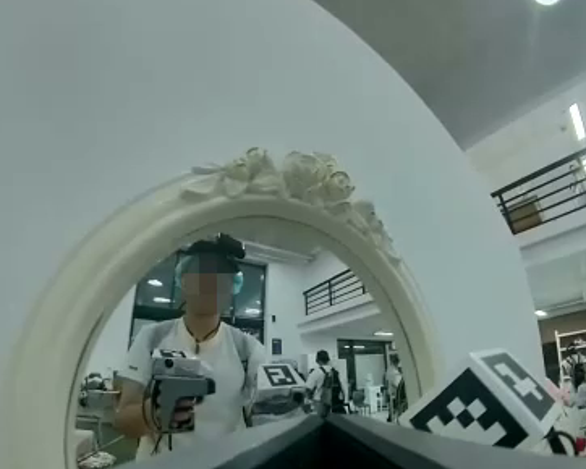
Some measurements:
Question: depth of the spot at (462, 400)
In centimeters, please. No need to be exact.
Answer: about 10 cm

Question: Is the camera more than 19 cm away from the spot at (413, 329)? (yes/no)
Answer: yes

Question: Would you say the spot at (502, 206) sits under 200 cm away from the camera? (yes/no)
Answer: no

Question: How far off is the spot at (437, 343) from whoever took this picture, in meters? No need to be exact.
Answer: about 0.32 m

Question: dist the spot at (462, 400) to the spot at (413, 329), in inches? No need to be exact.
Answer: about 10 in

